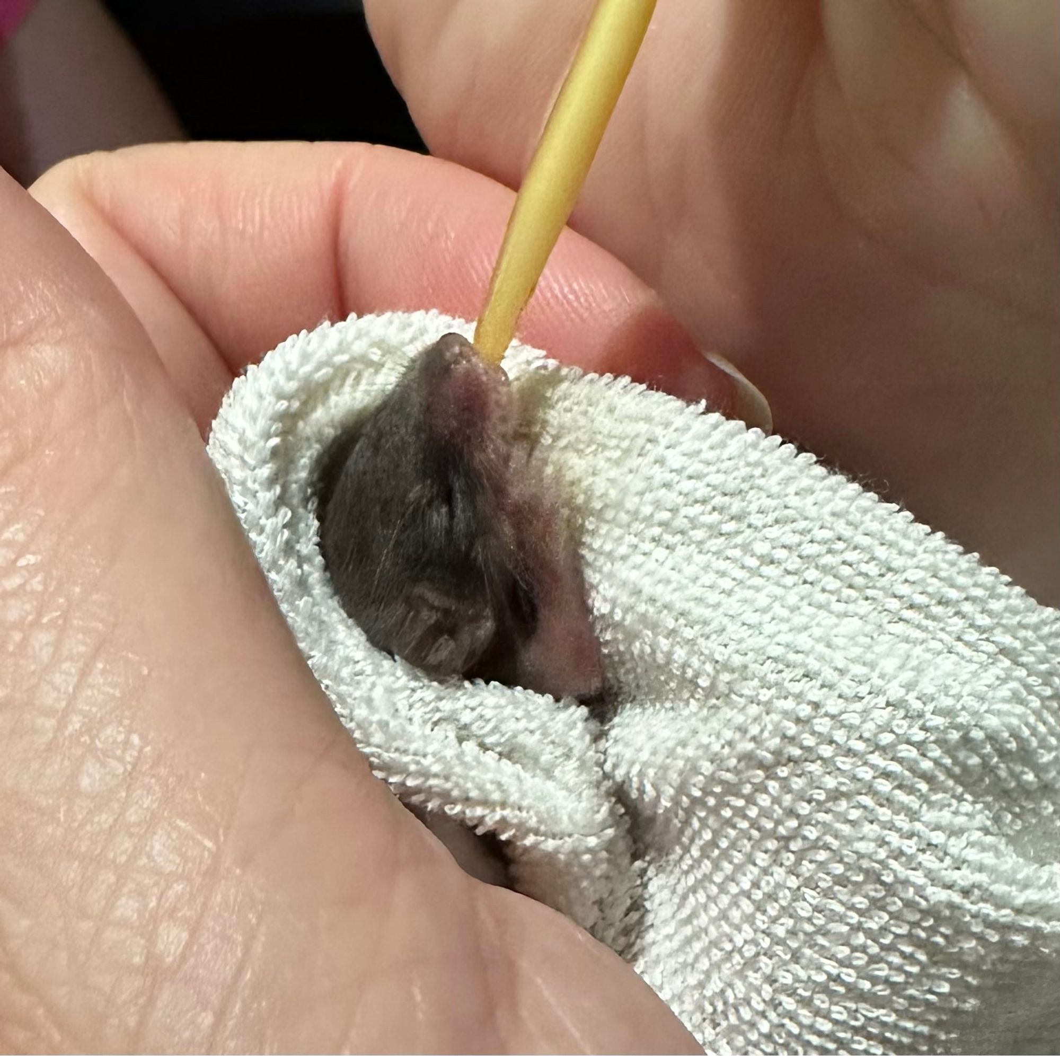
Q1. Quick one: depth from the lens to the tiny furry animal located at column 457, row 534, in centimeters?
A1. 9.1cm

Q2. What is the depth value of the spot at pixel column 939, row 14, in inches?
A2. 3.4in

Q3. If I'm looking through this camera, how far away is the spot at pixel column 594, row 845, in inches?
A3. 3.6in

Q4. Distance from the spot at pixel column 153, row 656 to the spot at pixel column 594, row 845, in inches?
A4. 1.1in

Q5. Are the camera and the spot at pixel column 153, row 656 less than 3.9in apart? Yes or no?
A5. yes

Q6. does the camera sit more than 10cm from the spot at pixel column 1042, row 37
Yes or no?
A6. no

